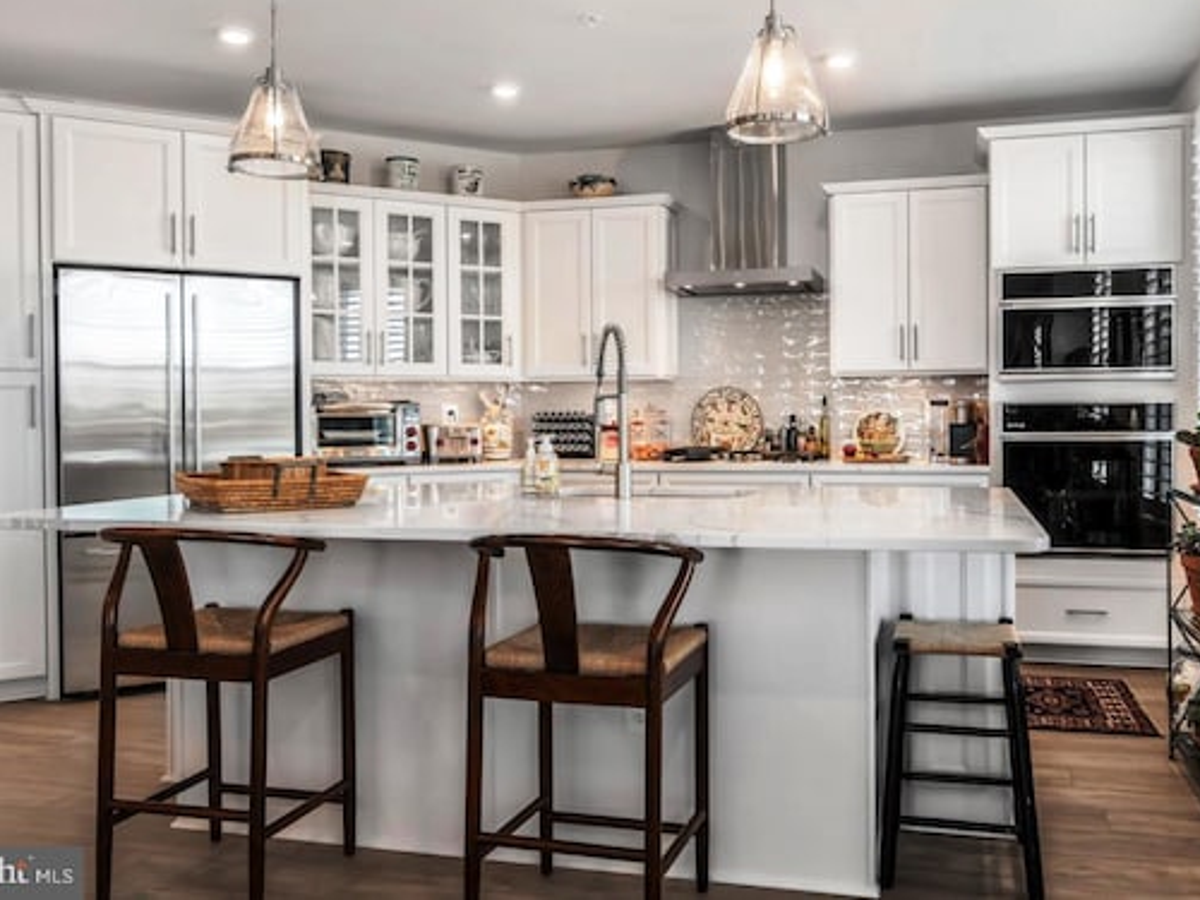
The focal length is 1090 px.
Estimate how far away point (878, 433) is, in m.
5.465
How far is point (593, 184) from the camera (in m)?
5.902
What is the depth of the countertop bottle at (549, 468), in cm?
329.7
